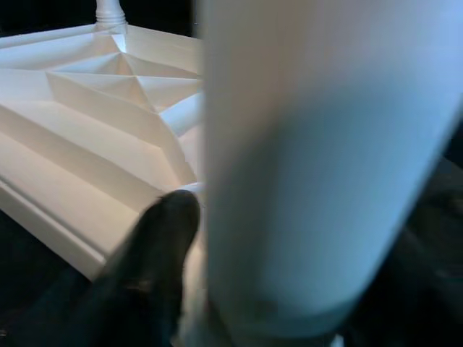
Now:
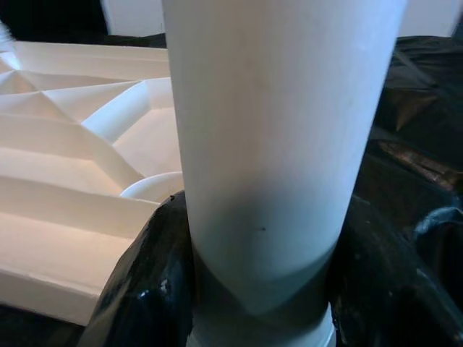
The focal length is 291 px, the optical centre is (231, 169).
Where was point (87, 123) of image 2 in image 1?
[164, 115]
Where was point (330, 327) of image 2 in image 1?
out of view
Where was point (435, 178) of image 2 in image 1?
out of view
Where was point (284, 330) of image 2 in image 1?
out of view
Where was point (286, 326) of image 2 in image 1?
out of view
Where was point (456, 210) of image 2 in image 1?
out of view
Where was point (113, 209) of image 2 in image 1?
hidden
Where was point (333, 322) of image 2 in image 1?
out of view
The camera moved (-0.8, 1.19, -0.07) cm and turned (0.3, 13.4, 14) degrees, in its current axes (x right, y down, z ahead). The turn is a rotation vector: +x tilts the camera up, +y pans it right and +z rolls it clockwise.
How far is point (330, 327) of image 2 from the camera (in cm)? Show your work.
In image 1: out of view, so can't triangulate
Depth by eye ≈ 7.7 cm
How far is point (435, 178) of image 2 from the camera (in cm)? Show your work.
In image 1: out of view, so can't triangulate
Depth by eye ≈ 16.5 cm
